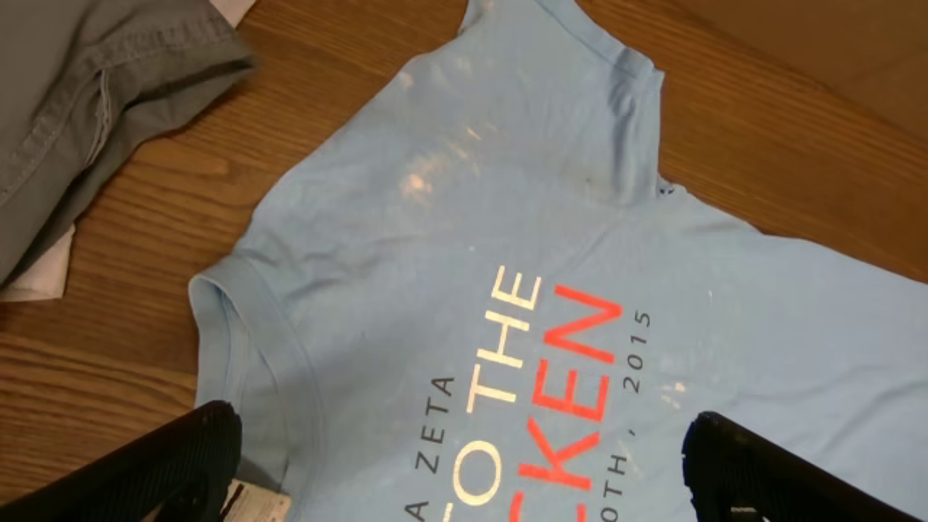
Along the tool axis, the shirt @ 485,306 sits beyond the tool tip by 7.8 in.
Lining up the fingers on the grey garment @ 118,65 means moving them 6.2 in left and 2.3 in up.
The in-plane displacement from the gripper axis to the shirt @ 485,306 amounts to 0.5 in right and 3.6 in down.
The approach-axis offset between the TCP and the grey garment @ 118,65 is 6.2 in.
